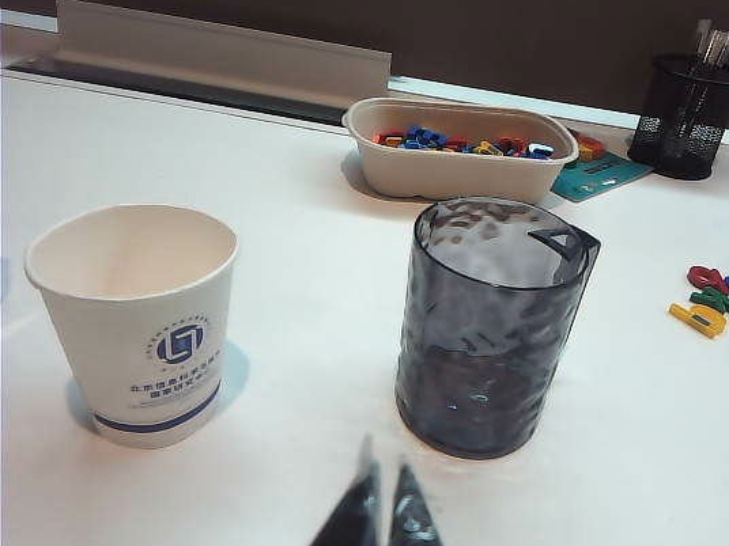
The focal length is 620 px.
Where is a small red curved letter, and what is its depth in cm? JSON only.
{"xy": [706, 277], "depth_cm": 43.9}
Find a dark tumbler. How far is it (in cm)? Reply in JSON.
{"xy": [493, 323], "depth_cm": 24.0}
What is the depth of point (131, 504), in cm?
24.0
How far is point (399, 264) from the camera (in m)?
0.408
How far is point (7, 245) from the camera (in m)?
0.370
